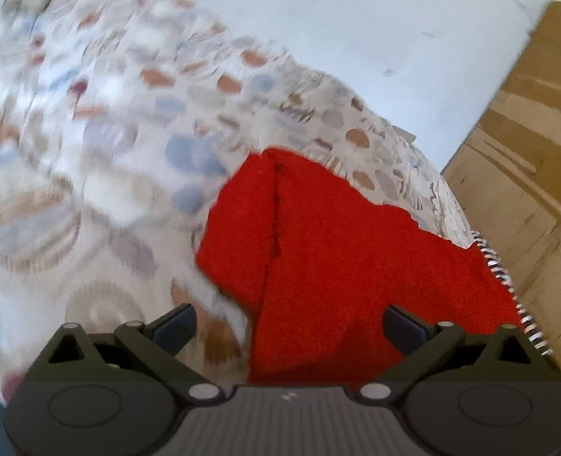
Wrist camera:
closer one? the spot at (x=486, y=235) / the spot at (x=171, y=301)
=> The spot at (x=171, y=301).
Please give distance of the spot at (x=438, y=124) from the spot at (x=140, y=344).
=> 170.1cm.
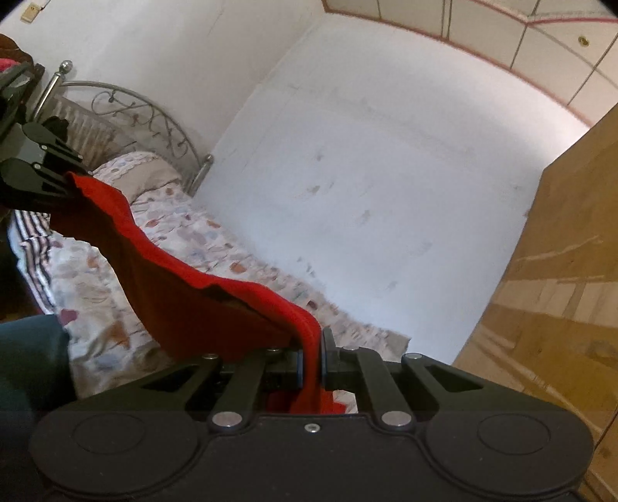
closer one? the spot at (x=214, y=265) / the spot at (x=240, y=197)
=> The spot at (x=214, y=265).
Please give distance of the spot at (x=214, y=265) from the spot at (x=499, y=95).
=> 227.1cm.
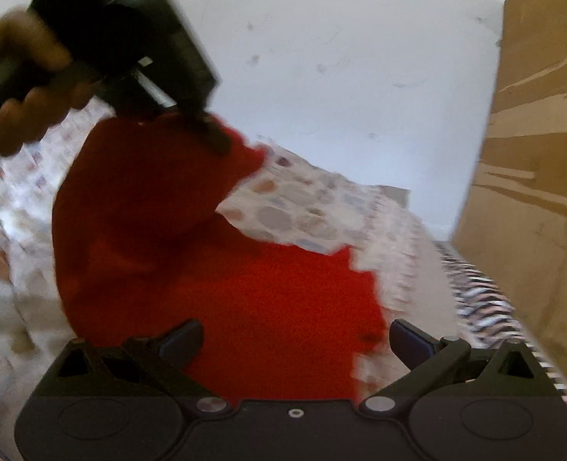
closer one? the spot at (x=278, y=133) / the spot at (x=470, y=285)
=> The spot at (x=470, y=285).
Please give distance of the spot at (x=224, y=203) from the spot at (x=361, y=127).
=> 112.6cm.
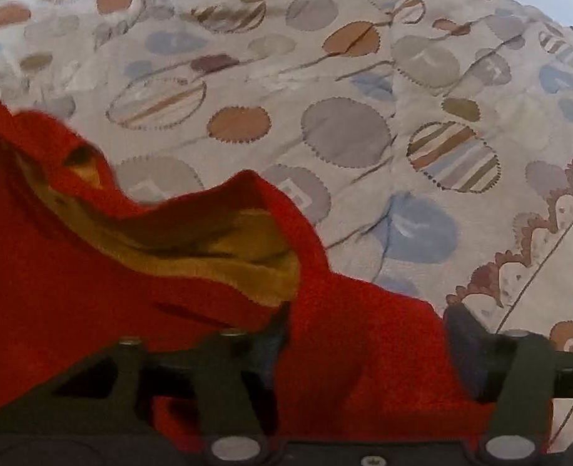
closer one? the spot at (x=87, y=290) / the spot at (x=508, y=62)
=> The spot at (x=87, y=290).
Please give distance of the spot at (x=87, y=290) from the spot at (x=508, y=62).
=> 44.9cm.
